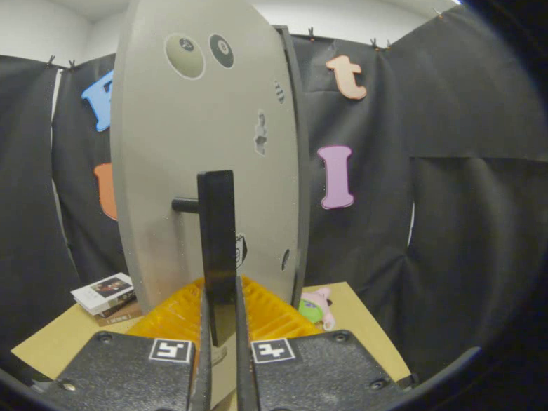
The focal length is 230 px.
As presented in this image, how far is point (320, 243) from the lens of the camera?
1085 mm

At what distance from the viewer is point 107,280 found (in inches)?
27.13

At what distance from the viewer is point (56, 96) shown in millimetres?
651

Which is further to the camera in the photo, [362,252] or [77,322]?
[362,252]

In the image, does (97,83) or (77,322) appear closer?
(77,322)

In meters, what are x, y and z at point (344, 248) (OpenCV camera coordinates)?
(0.372, 0.252, 1.103)

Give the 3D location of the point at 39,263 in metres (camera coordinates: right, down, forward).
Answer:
(-1.086, 0.374, 0.600)

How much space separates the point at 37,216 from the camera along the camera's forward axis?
0.62 m

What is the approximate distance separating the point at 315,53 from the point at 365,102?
0.39 m

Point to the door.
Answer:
(198, 145)

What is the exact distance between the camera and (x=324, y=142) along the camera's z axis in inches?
39.06

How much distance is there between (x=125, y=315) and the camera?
61.3 centimetres

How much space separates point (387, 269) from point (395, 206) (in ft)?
1.35

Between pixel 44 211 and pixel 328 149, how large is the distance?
4.683 feet

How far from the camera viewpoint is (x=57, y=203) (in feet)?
2.50

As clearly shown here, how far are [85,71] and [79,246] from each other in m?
1.17

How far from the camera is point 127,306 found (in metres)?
0.65

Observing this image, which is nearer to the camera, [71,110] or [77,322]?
[77,322]
